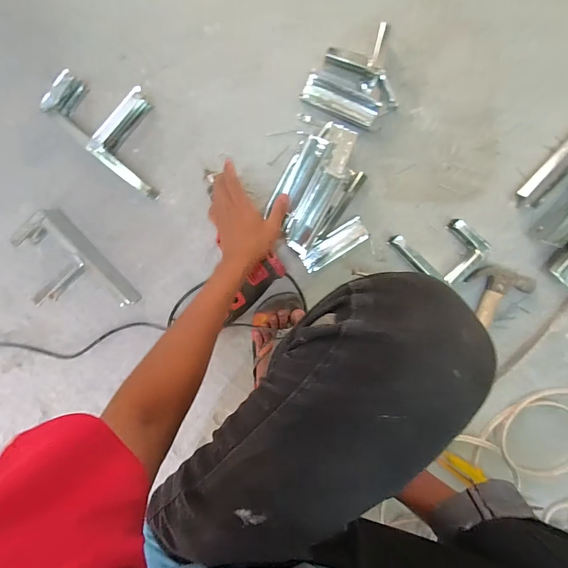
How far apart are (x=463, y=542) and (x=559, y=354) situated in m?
0.439

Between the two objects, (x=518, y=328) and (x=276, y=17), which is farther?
(x=518, y=328)

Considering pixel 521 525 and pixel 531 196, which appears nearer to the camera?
pixel 521 525

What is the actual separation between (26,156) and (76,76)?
0.180 meters

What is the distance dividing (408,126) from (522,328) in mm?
454

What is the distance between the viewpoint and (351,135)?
588 millimetres

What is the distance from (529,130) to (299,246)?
18.83 inches

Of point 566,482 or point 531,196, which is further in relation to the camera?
point 566,482

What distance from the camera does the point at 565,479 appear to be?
689mm

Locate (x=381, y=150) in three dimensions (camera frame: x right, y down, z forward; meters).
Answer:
(0.183, -0.250, 0.632)

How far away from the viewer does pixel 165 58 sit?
1.998 ft

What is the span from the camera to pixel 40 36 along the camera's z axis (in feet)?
1.967

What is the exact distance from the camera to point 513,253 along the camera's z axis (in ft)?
2.201

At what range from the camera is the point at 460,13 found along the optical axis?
0.596 m

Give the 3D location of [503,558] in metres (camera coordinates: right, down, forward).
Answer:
(0.255, 0.318, 0.392)

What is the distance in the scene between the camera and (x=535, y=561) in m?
0.376

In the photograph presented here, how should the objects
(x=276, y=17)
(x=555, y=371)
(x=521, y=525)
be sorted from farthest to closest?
(x=555, y=371), (x=276, y=17), (x=521, y=525)

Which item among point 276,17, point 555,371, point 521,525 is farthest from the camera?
point 555,371

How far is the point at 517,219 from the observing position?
0.646 metres

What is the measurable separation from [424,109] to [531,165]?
226 millimetres

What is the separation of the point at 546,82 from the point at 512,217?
0.804 feet

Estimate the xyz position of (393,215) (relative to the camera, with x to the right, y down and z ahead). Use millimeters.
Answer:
(208, -130, 646)

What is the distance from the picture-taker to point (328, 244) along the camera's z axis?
0.619m
